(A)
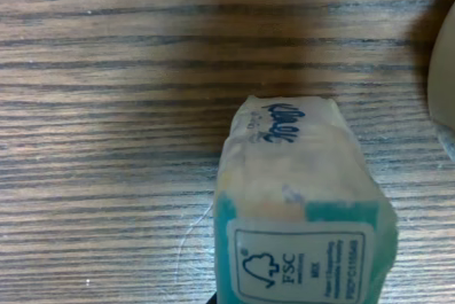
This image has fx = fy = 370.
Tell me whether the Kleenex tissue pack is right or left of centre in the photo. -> Right
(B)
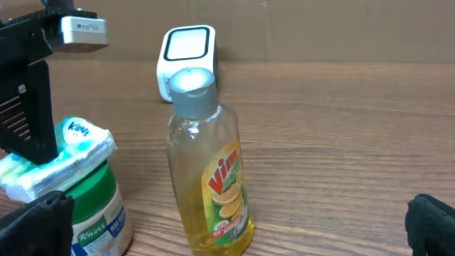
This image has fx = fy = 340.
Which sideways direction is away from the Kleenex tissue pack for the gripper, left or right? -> Right
